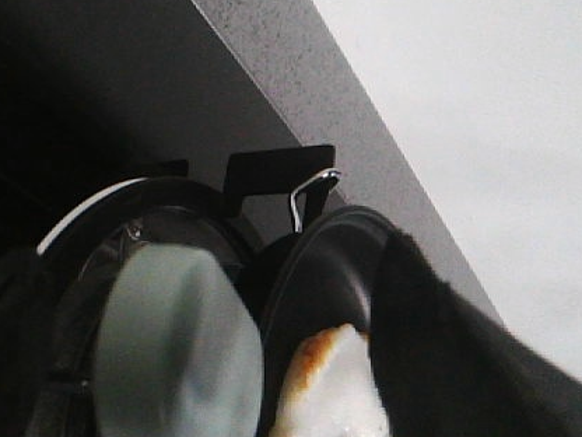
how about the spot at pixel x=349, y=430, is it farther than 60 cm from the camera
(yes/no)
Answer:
no
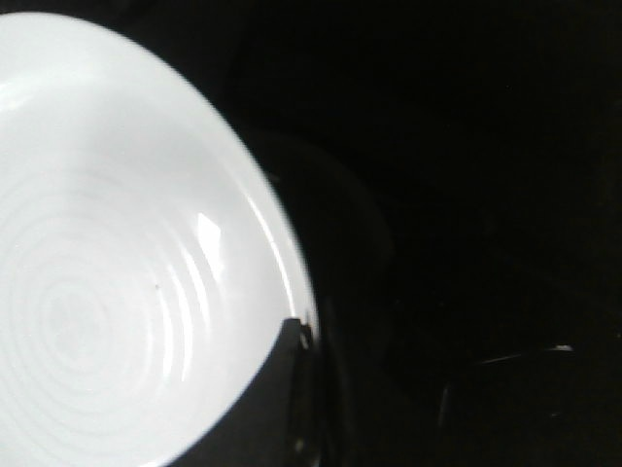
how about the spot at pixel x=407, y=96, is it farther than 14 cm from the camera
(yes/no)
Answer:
yes
